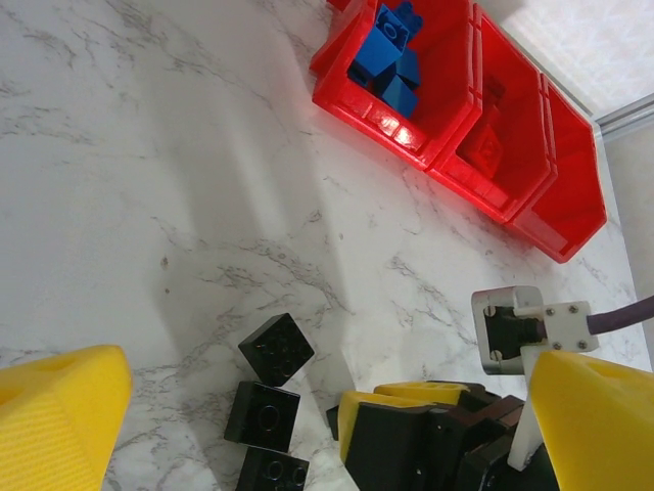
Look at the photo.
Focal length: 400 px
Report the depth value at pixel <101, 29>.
24.3 cm.
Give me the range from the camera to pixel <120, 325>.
20.7 cm.
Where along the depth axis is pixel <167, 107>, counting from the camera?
25.5 cm.
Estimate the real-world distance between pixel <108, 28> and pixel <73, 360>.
24.3 cm.
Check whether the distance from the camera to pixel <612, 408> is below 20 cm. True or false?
True.
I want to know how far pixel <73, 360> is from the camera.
8.2 cm.
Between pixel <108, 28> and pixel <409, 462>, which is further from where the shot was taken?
Pixel <108, 28>.
